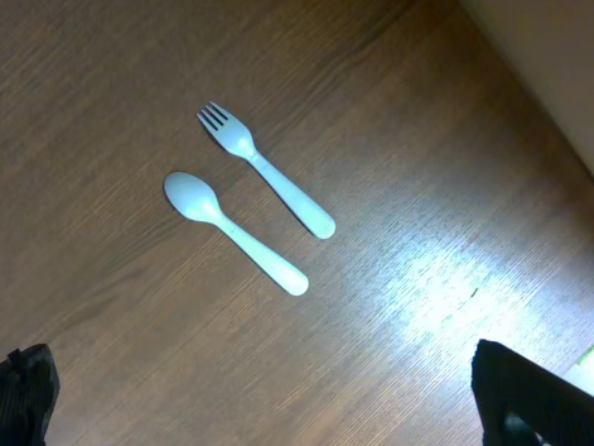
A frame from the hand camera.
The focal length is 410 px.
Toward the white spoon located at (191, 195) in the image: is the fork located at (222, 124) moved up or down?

Down.

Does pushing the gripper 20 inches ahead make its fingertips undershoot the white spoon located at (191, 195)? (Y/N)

N.

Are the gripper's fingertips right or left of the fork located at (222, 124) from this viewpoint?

Right.

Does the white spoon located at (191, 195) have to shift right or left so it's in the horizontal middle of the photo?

Right.

